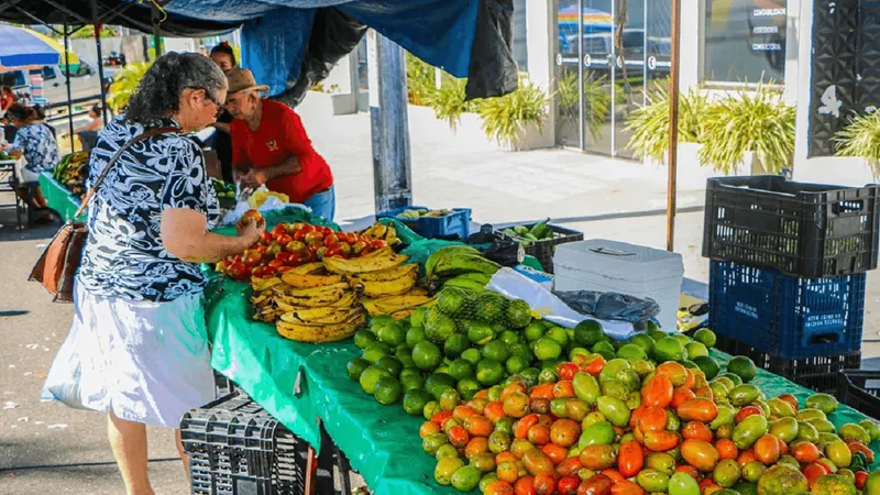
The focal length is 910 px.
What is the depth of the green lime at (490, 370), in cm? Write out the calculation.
Endpoints: (475, 372), (504, 372)
Physical size ≈ 9.9 cm
Size in the image = 504 - 475 = 29 px
Depth = focal length * physical size / size in the image = 910 * 9.9 / 29 = 310.7 cm
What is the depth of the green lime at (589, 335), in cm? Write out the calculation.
Endpoints: (573, 335), (605, 335)
Physical size ≈ 11.6 cm
Size in the image = 605 - 573 = 32 px
Depth = focal length * physical size / size in the image = 910 * 11.6 / 32 = 329.9 cm
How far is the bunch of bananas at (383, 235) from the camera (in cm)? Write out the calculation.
Endpoints: (364, 229), (401, 242)
Physical size ≈ 23.4 cm
Size in the image = sqrt((401 - 364)^2 + (242 - 229)^2) = 39 px
Depth = focal length * physical size / size in the image = 910 * 23.4 / 39 = 546.0 cm
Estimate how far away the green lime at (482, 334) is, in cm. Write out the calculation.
Endpoints: (467, 333), (494, 333)
Physical size ≈ 10.0 cm
Size in the image = 494 - 467 = 27 px
Depth = focal length * physical size / size in the image = 910 * 10.0 / 27 = 337.0 cm
